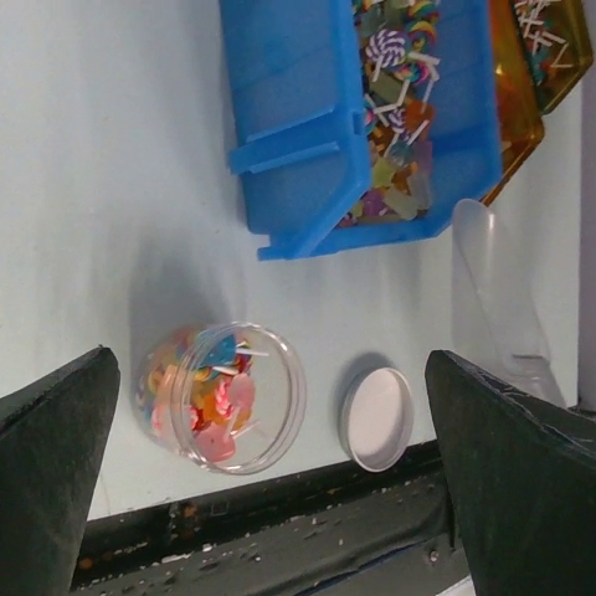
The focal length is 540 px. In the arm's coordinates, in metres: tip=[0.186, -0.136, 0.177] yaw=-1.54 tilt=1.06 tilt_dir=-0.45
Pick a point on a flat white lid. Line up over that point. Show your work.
Flat white lid: pixel (376, 417)
Where the gripper would land: (62, 331)
Gap right in the image ≈ 0.262 m
Gap up in the image ≈ -0.084 m
Image right, in the arm's axes = (cos(yaw), sin(yaw)) = (cos(-1.54), sin(-1.54)) = (0.031, -1.000)
Image up, in the arm's axes = (-sin(yaw), cos(yaw)) = (1.000, 0.031)
Move = gap right × image right + gap up × image up = 0.262 × (0.031, -1.000) + (-0.084) × (1.000, 0.031) = (-0.076, -0.265) m
New position = tip + move = (0.186, -0.136) + (-0.076, -0.265) = (0.110, -0.401) m
Distance to move = √((-0.076)² + (-0.265)²) = 0.276 m
Already lined up (within 0.02 m)? 0.276 ≥ 0.02, so no
